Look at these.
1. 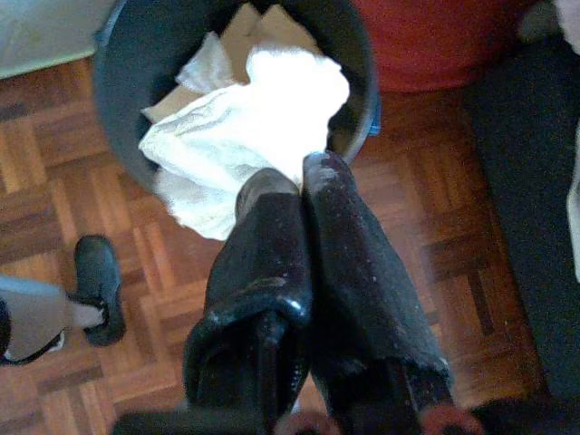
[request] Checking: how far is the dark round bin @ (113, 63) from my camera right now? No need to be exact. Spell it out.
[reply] fifteen inches
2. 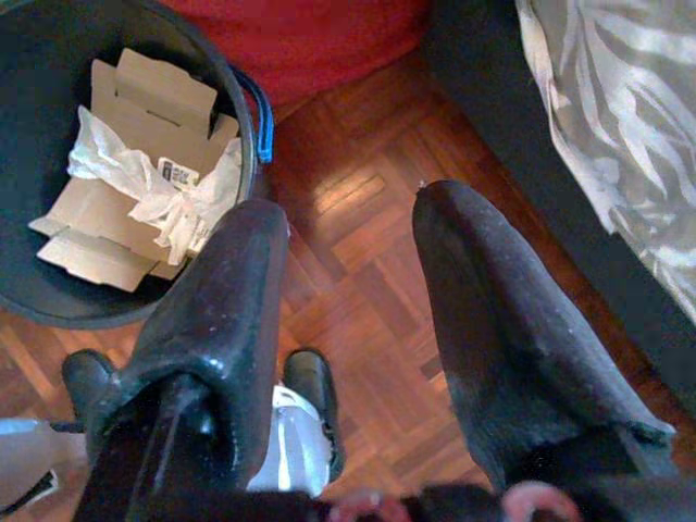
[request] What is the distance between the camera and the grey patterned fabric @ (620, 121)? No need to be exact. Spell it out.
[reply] fourteen inches
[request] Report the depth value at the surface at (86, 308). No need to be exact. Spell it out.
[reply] seventeen inches
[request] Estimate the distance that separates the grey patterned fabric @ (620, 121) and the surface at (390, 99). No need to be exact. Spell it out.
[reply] fourteen inches
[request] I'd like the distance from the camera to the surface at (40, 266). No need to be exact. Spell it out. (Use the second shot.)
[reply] eighteen inches
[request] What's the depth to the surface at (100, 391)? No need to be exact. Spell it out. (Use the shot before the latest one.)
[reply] twenty-five inches
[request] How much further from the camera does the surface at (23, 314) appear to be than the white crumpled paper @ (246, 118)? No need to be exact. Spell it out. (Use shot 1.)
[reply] ten inches
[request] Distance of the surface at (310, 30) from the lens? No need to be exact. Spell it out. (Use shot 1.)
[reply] eighteen inches
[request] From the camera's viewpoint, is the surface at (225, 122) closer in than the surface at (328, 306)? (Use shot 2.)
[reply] yes
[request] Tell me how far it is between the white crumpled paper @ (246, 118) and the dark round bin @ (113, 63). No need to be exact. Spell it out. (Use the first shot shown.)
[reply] fifteen inches
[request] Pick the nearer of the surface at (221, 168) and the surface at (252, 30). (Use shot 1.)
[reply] the surface at (221, 168)
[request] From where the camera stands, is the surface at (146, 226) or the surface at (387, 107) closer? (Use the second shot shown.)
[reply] the surface at (146, 226)
